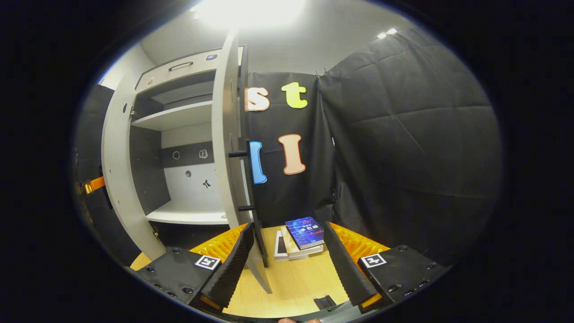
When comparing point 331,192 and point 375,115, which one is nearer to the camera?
point 375,115

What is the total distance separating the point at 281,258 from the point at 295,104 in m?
1.140

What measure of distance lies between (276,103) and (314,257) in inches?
44.56

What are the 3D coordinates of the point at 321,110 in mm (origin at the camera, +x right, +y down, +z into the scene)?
(276, -504, 1078)

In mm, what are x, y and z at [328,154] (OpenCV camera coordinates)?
(312, -94, 1076)

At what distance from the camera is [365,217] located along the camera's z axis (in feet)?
2.721

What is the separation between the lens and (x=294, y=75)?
1.019m

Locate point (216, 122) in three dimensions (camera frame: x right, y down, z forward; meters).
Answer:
(-0.092, -0.062, 0.162)

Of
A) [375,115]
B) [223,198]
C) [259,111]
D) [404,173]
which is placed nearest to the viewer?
[223,198]

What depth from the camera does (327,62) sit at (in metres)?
1.005

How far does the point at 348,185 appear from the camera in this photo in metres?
1.021

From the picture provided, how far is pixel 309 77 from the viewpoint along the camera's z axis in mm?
1060

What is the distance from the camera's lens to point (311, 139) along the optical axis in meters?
1.075

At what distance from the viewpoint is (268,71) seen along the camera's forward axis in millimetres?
983

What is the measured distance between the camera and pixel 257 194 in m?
0.931

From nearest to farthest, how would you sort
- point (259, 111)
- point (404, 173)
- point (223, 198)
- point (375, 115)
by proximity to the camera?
point (223, 198) → point (404, 173) → point (375, 115) → point (259, 111)

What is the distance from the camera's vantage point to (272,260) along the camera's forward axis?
572 mm

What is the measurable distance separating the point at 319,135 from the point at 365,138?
40.9cm

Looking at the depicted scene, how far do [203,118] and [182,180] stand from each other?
1.215 ft

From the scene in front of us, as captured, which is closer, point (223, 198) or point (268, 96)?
point (223, 198)

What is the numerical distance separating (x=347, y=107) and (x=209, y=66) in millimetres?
825

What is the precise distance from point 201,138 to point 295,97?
0.786 m

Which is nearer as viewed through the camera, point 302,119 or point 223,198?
point 223,198
